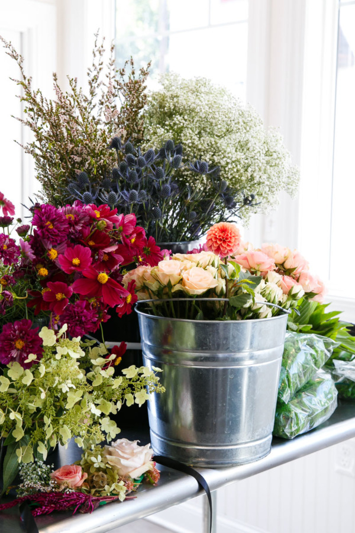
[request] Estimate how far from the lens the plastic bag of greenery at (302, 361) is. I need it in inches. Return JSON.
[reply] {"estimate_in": 72.0}
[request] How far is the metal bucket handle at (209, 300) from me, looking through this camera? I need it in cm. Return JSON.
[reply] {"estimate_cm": 164.5}
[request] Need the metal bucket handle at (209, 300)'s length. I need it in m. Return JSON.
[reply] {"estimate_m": 0.293}
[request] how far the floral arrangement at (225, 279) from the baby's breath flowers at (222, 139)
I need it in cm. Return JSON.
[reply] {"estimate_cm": 50.7}
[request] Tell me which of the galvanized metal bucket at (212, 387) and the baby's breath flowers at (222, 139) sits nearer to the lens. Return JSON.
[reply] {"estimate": "galvanized metal bucket"}
